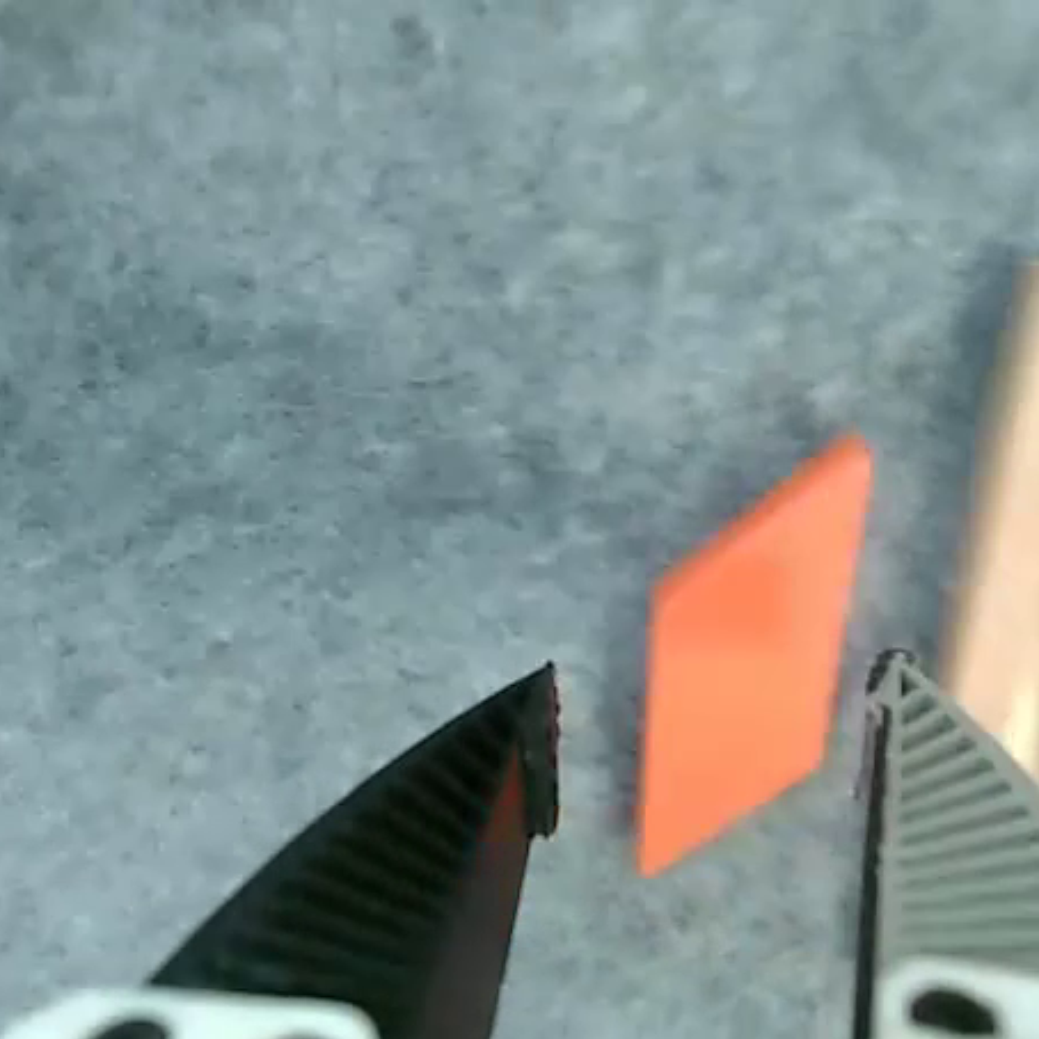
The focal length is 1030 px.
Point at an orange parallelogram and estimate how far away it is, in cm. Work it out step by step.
Pixel: (758, 648)
Edge pixels: (647, 638), (839, 672)
Size in the image = √((839 − 647)² + (672 − 638)²) = 195 px
True size ≈ 2.7 cm
Depth = focal length × true size / size in the image = 1030 × 2.7 / 195 = 14.3 cm
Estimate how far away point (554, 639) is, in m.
0.152
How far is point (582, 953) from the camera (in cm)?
17.8
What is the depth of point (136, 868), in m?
0.174
